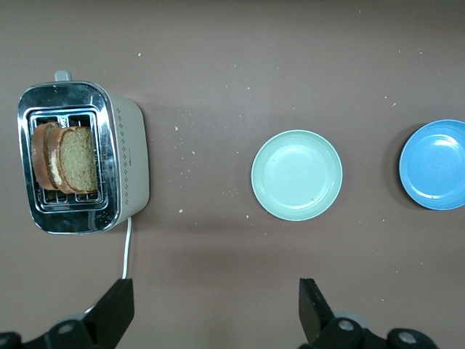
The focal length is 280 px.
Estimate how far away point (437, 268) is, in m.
0.652
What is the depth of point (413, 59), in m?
0.608
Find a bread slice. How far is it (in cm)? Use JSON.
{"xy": [71, 158], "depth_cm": 42.7}
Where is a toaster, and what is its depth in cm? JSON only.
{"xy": [67, 102], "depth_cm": 44.0}
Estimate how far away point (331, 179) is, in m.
0.621
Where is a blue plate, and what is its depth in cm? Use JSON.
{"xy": [431, 166], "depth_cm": 62.3}
